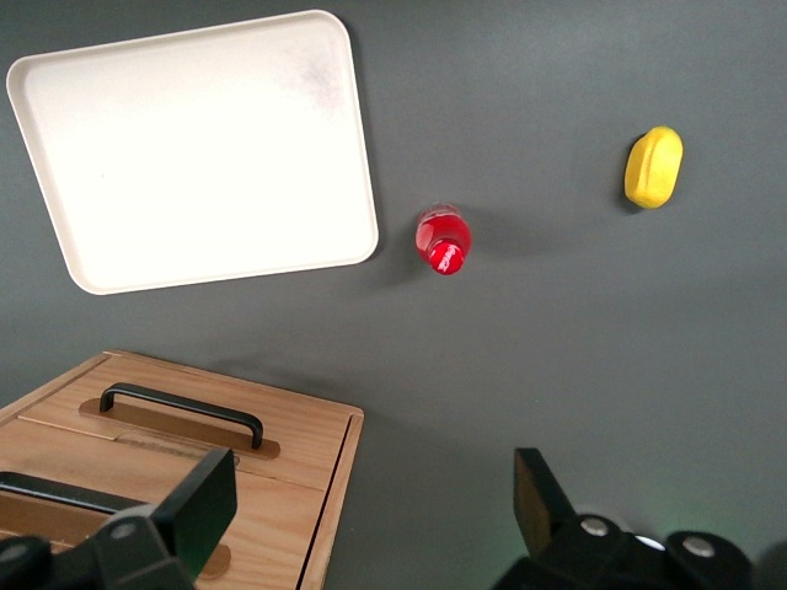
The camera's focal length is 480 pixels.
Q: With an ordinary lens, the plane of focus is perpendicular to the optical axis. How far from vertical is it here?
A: About 73 deg.
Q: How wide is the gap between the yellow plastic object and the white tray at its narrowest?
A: About 270 mm.
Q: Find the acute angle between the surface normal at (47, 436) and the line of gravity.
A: About 89 deg.
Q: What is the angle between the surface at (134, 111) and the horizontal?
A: About 0 deg.
